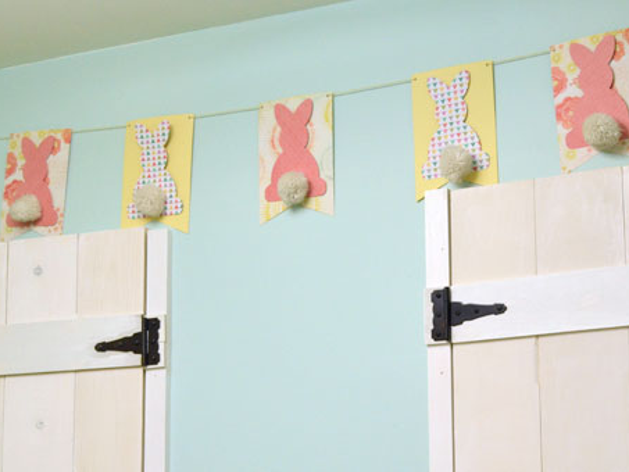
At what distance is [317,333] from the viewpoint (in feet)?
9.51

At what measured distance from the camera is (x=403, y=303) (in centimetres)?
279

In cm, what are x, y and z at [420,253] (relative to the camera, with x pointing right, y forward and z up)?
(25, 279, -4)

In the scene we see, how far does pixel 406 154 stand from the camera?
9.42ft

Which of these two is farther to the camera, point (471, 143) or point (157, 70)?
point (157, 70)

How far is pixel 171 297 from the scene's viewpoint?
307cm

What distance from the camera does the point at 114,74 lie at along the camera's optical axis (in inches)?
132

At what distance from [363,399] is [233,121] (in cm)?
85

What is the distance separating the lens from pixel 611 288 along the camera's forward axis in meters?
2.32

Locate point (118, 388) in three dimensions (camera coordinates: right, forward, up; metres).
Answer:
(-0.48, 2.91, -0.38)

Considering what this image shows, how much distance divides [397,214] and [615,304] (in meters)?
0.69

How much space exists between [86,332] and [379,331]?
2.44ft

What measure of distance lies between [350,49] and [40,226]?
3.31 feet

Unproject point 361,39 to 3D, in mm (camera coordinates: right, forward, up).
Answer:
(122, 3015, 508)

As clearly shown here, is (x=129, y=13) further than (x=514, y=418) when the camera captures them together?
Yes

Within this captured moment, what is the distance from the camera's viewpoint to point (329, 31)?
10.1ft

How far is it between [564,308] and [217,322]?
3.31 feet

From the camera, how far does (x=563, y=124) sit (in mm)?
2679

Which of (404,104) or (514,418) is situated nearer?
(514,418)

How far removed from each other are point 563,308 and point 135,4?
4.76ft

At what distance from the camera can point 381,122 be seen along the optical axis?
293 cm
